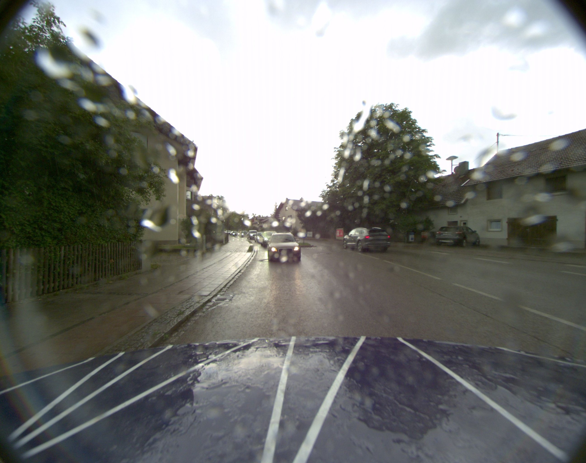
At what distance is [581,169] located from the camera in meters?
13.0

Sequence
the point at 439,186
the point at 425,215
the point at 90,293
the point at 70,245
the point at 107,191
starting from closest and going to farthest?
the point at 70,245 < the point at 90,293 < the point at 107,191 < the point at 425,215 < the point at 439,186

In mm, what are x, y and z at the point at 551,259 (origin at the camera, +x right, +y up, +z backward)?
(12223, -1204, -9773)

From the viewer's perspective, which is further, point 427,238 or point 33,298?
point 427,238

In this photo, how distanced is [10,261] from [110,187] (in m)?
2.50

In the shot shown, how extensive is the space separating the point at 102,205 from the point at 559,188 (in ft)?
80.9

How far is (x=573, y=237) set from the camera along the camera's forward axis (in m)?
13.3

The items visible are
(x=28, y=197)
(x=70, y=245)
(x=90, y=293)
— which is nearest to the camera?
(x=28, y=197)

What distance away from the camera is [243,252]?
608 inches

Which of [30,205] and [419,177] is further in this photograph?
[419,177]

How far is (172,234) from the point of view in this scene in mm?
16506

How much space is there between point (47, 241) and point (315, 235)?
110 ft

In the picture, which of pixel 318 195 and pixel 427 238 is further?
pixel 318 195

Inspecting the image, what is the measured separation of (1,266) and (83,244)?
60.5 inches

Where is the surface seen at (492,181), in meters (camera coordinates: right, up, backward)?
(15.80, 4.16, -16.38)

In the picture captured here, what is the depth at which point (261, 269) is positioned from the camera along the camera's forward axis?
8.92m

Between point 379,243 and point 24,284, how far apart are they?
12.8 metres

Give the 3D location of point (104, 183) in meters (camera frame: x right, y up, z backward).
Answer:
(-4.95, 1.31, -5.36)

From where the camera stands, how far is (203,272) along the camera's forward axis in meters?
8.31

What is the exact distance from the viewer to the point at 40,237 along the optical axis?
14.3 feet

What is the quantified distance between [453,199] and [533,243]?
22.1ft

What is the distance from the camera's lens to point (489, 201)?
17215 mm

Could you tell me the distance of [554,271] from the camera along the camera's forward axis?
711cm
